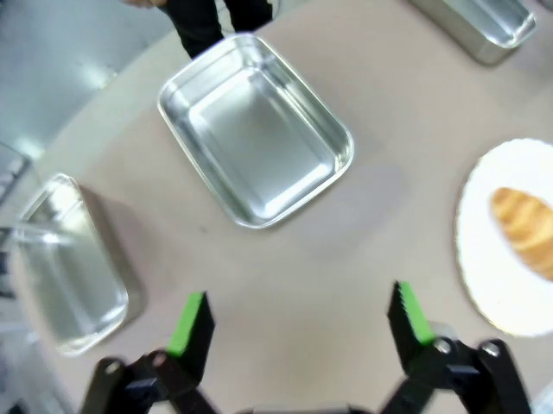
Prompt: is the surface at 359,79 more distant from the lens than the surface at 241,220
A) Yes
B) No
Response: A

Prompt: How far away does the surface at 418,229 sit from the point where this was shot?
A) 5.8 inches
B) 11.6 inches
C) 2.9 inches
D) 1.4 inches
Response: B

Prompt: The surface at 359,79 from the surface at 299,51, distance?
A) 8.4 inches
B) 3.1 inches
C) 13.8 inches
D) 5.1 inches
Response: B

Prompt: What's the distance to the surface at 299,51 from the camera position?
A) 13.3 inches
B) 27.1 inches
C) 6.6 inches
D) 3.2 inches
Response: A

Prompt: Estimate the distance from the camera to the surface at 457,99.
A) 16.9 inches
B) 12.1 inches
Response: B

